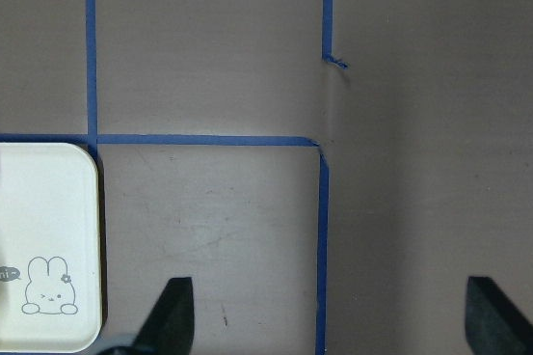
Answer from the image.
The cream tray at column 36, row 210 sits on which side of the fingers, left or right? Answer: left
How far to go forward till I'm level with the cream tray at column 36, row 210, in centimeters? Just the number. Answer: 29.9
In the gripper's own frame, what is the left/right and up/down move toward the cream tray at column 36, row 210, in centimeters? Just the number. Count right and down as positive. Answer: [-28.7, 6.4]
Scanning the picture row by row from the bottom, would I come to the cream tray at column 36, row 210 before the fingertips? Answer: no
